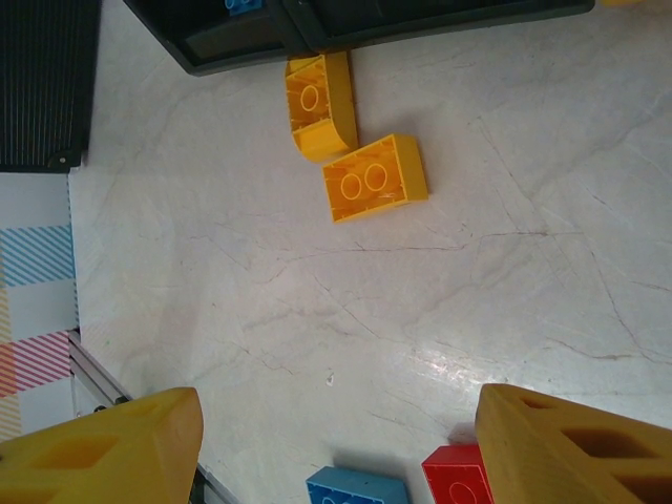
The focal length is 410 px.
Which of the red lego at <456, 477> or the yellow lego at <322, 123> leaves more empty space between itself and the top of the image?
=> the red lego
Which arrow key, right or left, moves a cursor on this image from the yellow lego at <322, 123> toward the red lego at <456, 477>?
=> right
If something were placed exactly halfway between the red lego at <456, 477> and the yellow lego at <322, 123>, would it appear to the left of the red lego at <456, 477>?
=> yes
